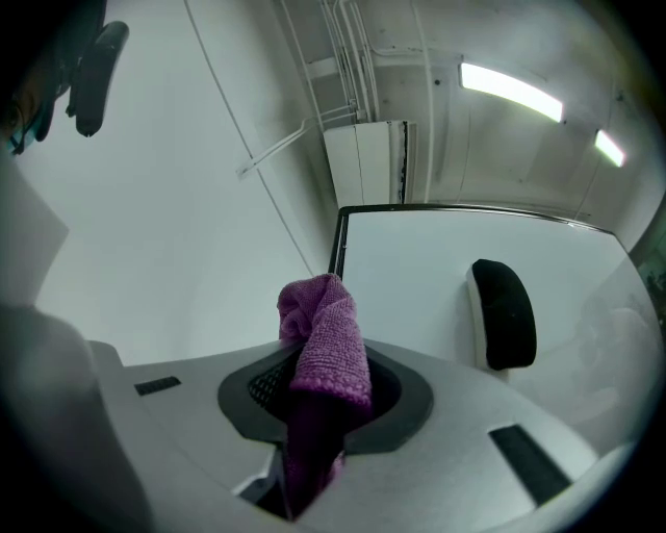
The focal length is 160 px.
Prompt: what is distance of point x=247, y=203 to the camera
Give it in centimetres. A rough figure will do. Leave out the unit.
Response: 60

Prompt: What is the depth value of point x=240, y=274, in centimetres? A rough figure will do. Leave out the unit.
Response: 57

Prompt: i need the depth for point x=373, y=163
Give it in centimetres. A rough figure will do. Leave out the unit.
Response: 115

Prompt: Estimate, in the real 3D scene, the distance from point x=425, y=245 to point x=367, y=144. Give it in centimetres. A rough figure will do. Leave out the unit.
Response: 124

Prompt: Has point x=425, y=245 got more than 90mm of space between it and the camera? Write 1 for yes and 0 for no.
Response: 1

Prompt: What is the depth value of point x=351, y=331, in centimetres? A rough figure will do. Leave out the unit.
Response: 7

